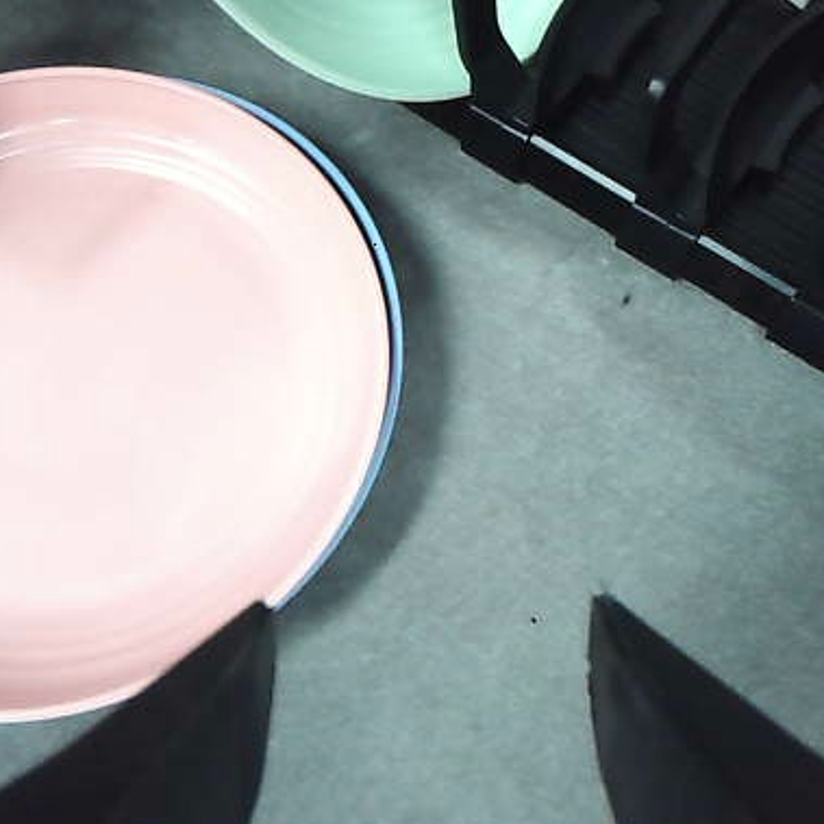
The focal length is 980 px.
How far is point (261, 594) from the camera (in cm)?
28.2
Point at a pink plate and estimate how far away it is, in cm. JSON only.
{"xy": [48, 422], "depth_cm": 31.6}
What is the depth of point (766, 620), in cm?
28.9
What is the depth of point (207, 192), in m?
0.332
